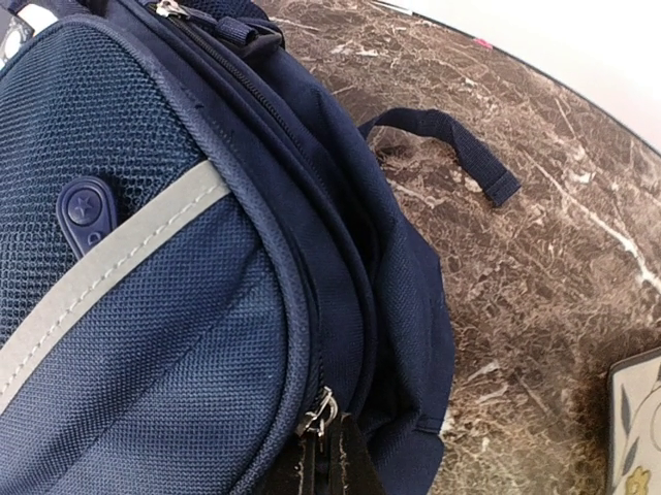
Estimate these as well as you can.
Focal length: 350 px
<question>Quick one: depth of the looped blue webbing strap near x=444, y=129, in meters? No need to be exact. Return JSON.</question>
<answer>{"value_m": 0.25}</answer>
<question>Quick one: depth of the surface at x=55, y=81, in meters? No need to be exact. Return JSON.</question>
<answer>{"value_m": 0.06}</answer>
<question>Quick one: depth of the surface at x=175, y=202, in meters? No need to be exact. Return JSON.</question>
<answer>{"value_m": 0.07}</answer>
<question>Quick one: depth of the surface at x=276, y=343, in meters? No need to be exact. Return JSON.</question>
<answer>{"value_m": 0.07}</answer>
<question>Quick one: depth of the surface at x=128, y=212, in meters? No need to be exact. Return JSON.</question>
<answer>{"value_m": 0.07}</answer>
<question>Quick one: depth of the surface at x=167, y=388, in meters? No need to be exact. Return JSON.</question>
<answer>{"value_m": 0.07}</answer>
